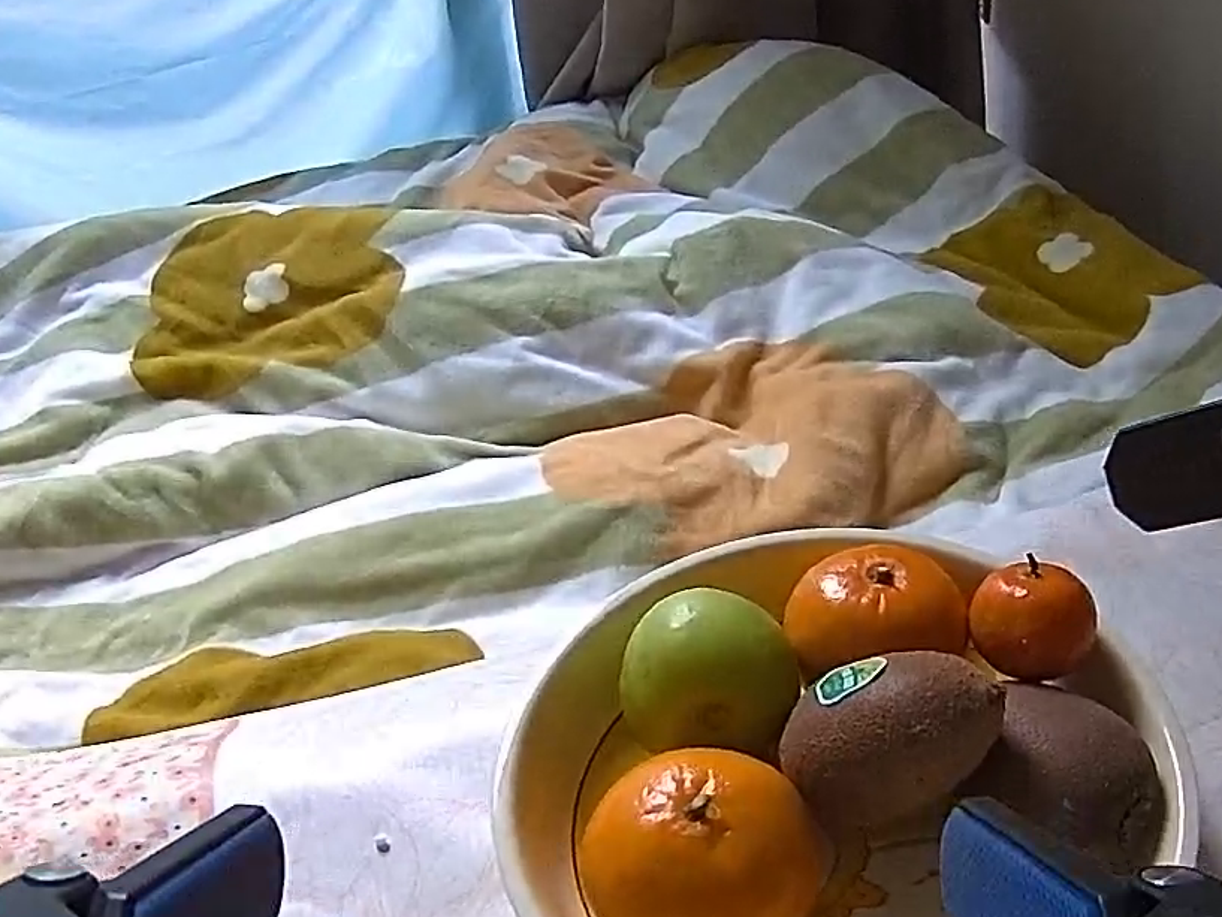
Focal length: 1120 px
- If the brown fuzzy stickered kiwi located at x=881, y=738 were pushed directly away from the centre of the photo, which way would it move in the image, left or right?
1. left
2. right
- 2
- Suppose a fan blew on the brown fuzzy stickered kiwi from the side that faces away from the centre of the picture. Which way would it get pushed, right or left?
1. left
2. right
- 1
